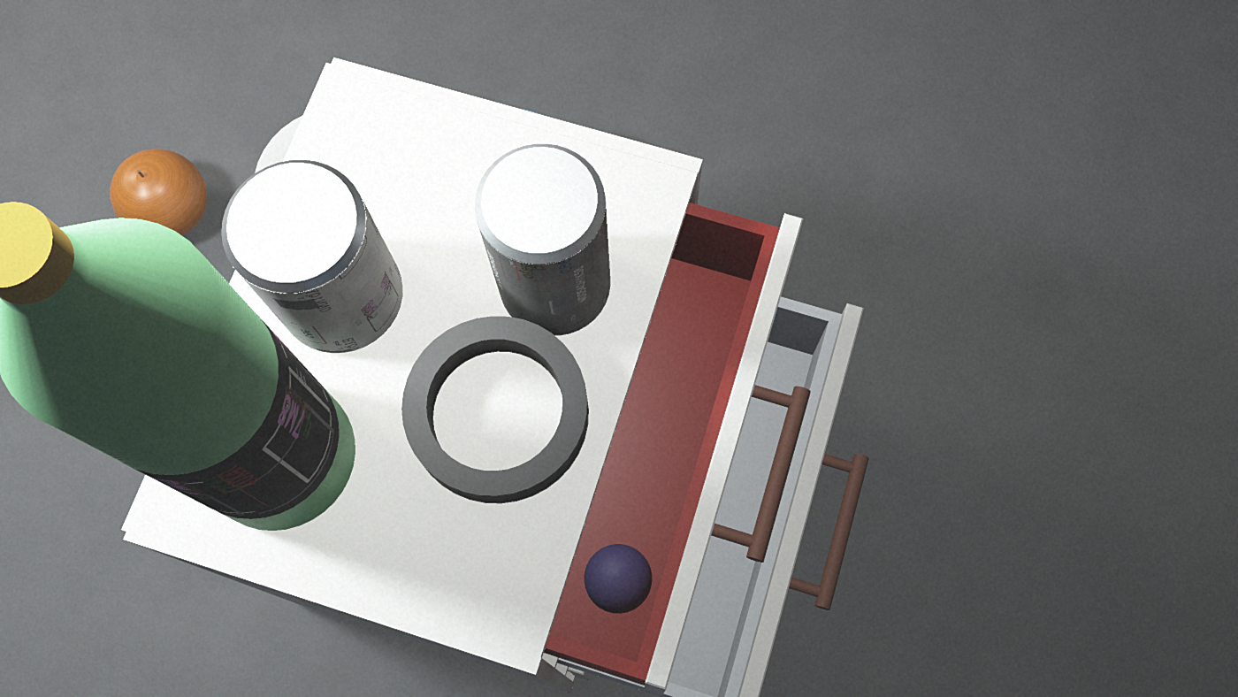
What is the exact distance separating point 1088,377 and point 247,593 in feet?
2.47

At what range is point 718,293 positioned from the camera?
2.726 feet

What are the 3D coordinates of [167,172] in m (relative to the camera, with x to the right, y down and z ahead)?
(-0.397, -0.154, 1.054)

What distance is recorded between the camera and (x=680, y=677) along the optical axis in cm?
86.4

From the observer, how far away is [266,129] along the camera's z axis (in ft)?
3.76

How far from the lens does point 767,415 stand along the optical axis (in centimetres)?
92.2

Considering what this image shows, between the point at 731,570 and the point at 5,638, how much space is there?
24.16 inches

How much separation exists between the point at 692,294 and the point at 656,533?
0.17 meters

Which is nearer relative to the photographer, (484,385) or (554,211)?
(554,211)

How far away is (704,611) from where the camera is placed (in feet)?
2.88

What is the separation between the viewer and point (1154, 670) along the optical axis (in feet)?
3.23

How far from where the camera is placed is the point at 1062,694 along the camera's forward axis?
97.9cm

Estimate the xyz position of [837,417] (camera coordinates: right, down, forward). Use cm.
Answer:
(19.2, 6.0, 105.2)

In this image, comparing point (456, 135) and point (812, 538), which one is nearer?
point (456, 135)

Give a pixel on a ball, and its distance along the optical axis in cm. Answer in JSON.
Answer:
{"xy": [618, 578], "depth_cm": 73.0}

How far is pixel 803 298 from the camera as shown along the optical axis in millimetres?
1086

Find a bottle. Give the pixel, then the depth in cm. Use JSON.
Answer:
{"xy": [165, 368], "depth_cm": 44.5}

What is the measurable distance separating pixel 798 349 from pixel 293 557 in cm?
43.4
